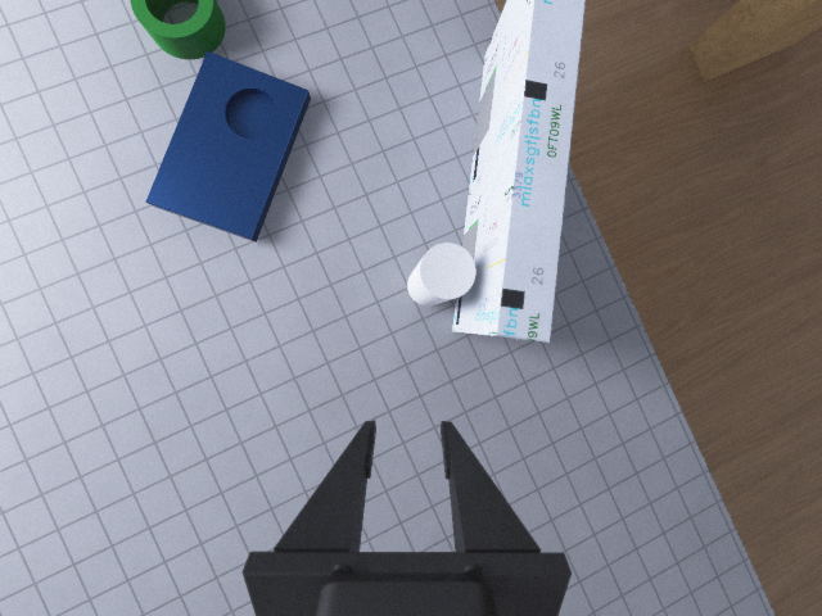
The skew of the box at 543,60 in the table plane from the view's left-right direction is 83 degrees.
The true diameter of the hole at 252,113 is 3.5 cm.
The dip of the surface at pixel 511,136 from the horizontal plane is 89 degrees.
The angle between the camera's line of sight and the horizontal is 84 degrees.
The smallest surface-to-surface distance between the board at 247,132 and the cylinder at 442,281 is 10.6 cm.
